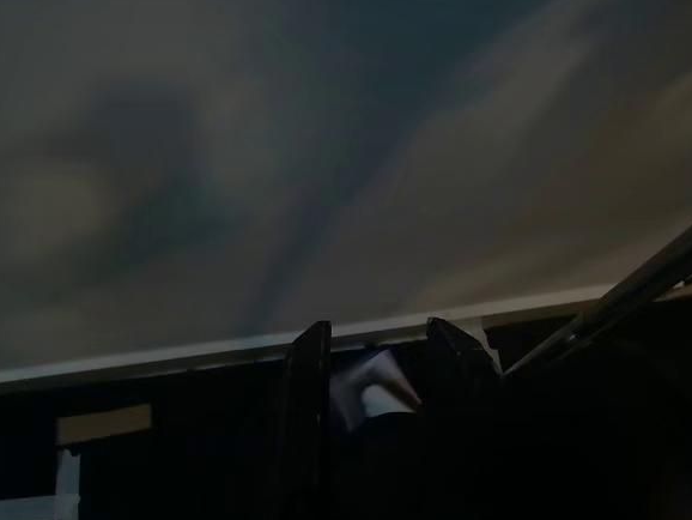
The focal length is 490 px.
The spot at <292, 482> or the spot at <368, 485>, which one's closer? The spot at <292, 482>
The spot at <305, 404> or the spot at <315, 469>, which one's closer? The spot at <315, 469>
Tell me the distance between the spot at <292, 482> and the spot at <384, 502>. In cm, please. 2.2 cm
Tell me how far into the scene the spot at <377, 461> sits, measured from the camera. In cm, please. 9.8 cm
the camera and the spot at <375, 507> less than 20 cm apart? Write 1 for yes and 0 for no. 1
